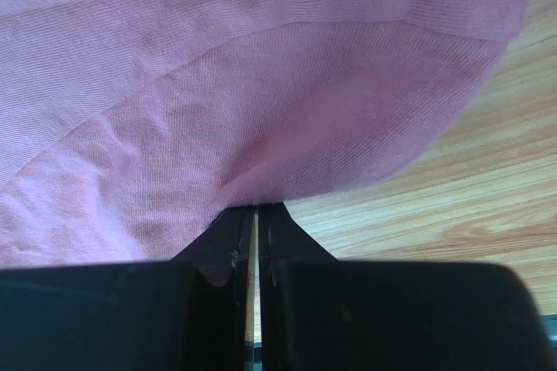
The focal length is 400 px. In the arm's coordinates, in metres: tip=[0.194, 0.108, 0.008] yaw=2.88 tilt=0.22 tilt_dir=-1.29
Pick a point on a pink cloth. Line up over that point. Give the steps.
Pink cloth: at (137, 79)
Going straight down, the gripper lands at: (256, 194)
Offset right in the image ≈ -0.035 m
Offset up in the image ≈ 0.050 m
Image right, in the arm's axes = (cos(yaw), sin(yaw)) = (cos(2.88), sin(2.88)) = (-0.966, 0.259)
Image up, in the arm's axes = (-sin(yaw), cos(yaw)) = (-0.259, -0.966)
Move = offset right × image right + offset up × image up = -0.035 × (-0.966, 0.259) + 0.050 × (-0.259, -0.966) = (0.021, -0.057) m
New position = tip + move = (0.194, 0.108) + (0.021, -0.057) = (0.215, 0.051) m
Distance to move = √(0.021² + (-0.057)²) = 0.061 m
Lined up to begin with (within 0.02 m)? 0.061 ≥ 0.02, so no
